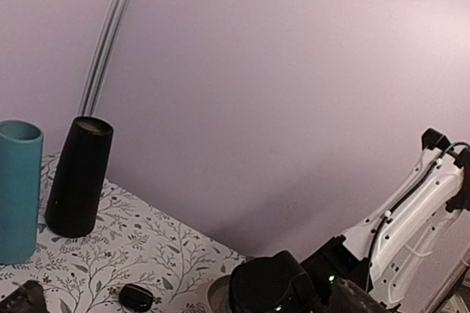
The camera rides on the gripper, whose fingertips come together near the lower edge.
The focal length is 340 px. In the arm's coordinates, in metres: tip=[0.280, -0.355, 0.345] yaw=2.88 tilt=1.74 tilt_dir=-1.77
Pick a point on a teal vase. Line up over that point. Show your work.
Teal vase: at (13, 170)
Where the gripper would land: below the image
Error right in the image ≈ -0.188 m
Error up in the image ≈ 0.303 m
Image right, in the arm's axes = (cos(yaw), sin(yaw)) = (cos(2.88), sin(2.88)) = (-0.966, 0.259)
Image up, in the arm's axes = (-sin(yaw), cos(yaw)) = (-0.259, -0.966)
Move = error right · image right + error up · image up = -0.188 · (-0.966, 0.259) + 0.303 · (-0.259, -0.966) = (0.103, -0.341) m
Target = tip + move = (0.280, -0.355) + (0.103, -0.341) = (0.383, -0.696) m
Length of the move = √(0.103² + (-0.341)²) = 0.356 m
Lined up already (within 0.02 m)? 0.356 ≥ 0.02, so no
